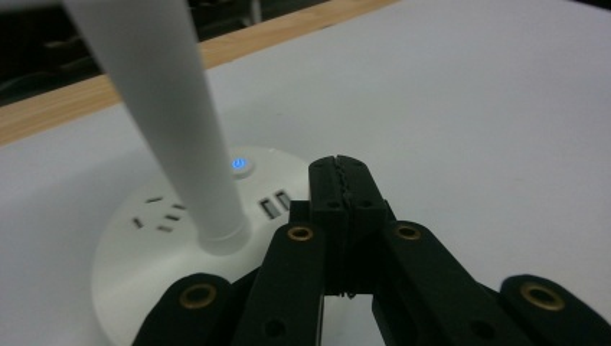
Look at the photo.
Of the spot at pixel column 222, row 58 and the spot at pixel column 196, row 48, the camera is farther from the spot at pixel column 222, row 58.
By my estimate, the spot at pixel column 458, row 65 is 0.288 meters from the camera.
From the viewpoint of this photo, the spot at pixel column 152, row 16 is 0.063 meters away.
The distance of the spot at pixel column 359, row 329 from the spot at pixel column 77, row 271 is about 0.144 meters.
